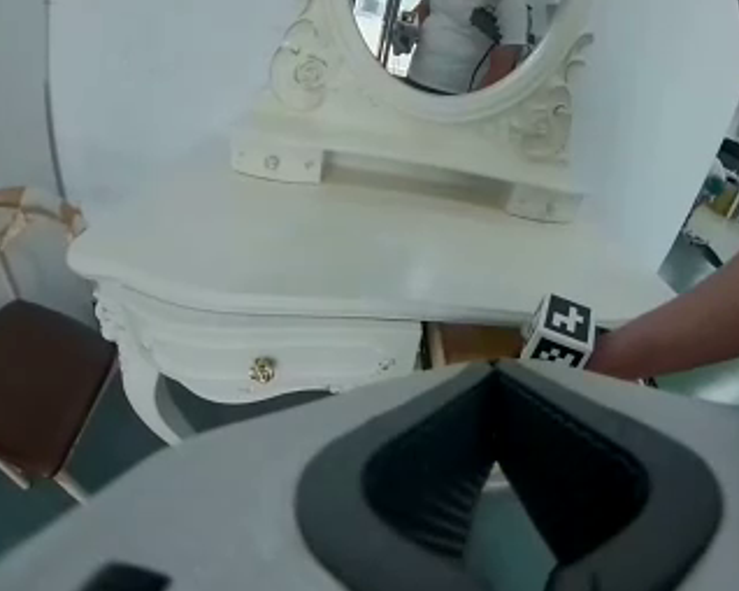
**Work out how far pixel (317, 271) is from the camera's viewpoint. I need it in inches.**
21.3in

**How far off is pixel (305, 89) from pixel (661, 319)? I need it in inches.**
29.8in

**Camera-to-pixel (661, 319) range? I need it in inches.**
11.4in

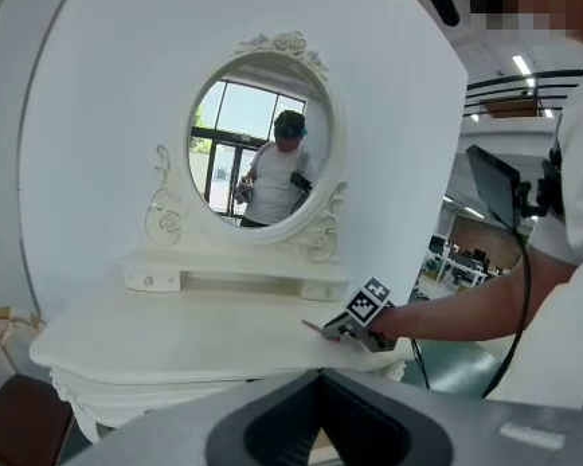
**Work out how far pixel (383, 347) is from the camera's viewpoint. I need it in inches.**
14.5in

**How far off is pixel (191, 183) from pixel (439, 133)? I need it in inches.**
46.1in

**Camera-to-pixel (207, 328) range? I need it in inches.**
18.5in

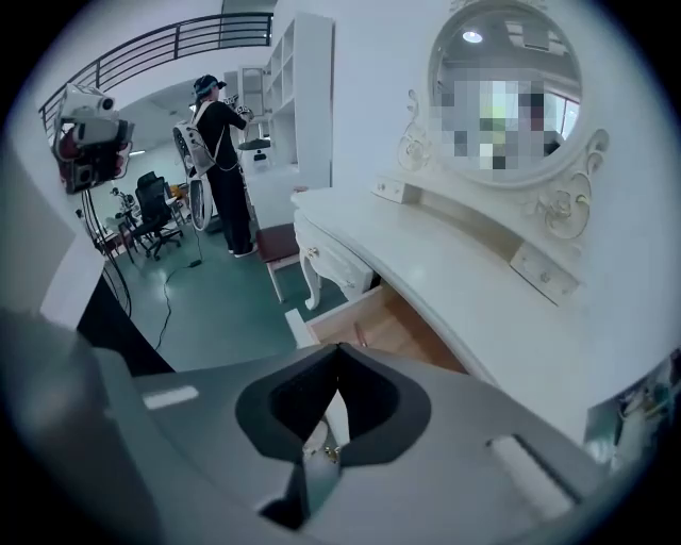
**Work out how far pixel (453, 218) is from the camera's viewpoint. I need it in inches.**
19.8in

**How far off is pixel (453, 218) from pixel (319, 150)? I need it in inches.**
42.6in

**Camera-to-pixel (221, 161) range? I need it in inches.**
41.2in

